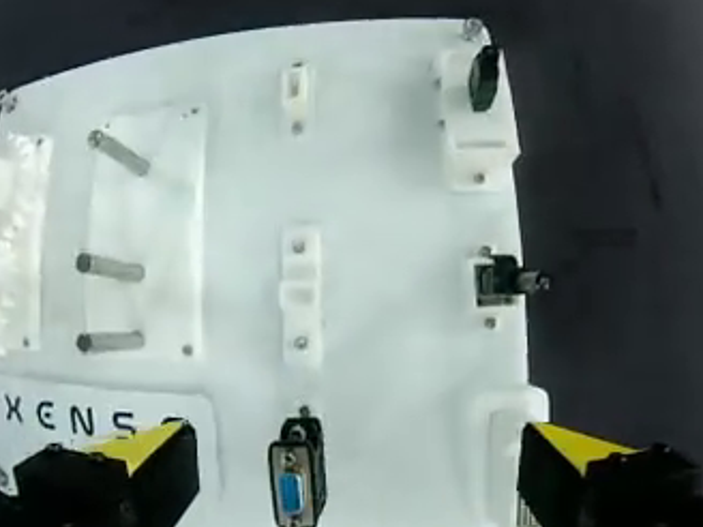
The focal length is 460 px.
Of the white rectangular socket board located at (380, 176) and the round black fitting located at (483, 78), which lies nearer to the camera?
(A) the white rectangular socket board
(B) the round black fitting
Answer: B
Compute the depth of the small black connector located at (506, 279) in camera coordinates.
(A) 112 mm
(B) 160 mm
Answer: B
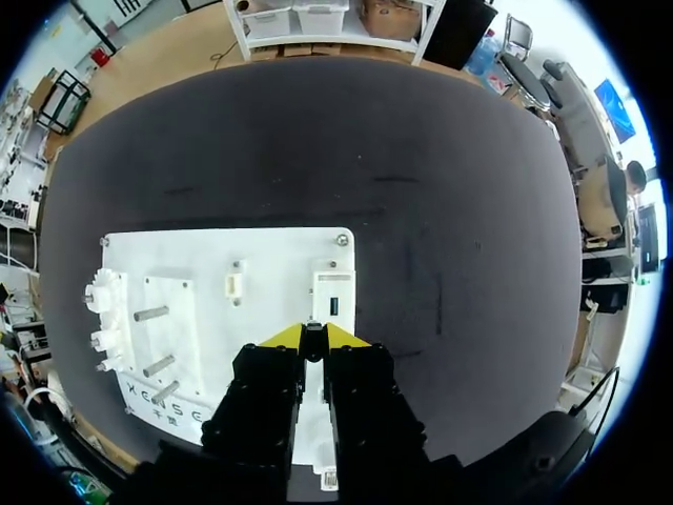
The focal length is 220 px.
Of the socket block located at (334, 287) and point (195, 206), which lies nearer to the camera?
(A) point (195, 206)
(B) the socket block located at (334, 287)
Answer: B
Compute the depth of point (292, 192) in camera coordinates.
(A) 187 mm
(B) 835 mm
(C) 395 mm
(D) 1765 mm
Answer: A
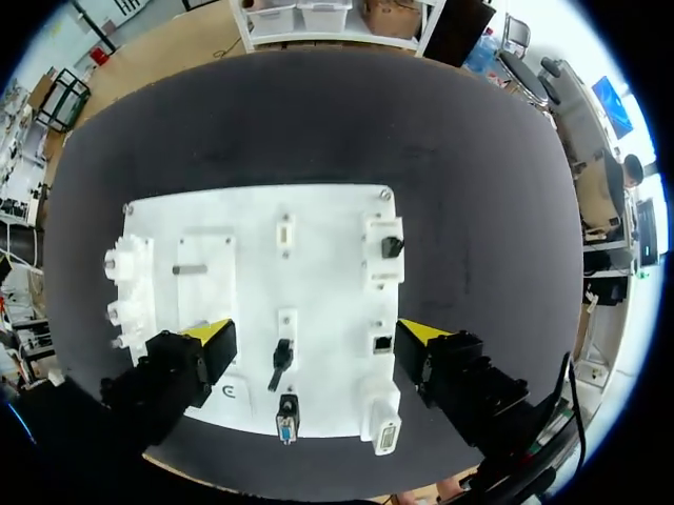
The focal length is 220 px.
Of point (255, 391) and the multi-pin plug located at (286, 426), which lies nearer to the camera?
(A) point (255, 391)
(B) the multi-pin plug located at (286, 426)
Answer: B
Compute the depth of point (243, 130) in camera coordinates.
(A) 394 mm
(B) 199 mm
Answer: B
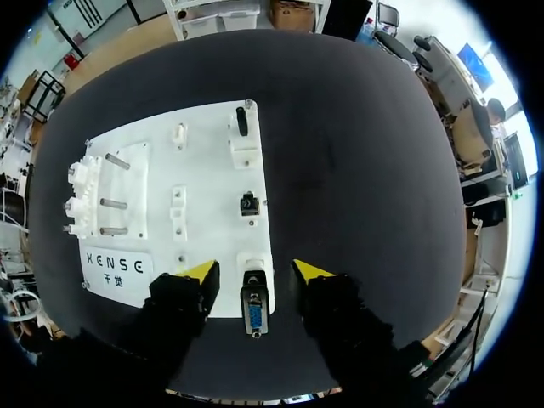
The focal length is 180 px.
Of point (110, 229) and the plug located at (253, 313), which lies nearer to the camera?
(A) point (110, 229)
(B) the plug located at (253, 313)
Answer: B
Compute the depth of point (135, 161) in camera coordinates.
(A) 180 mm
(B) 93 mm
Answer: A
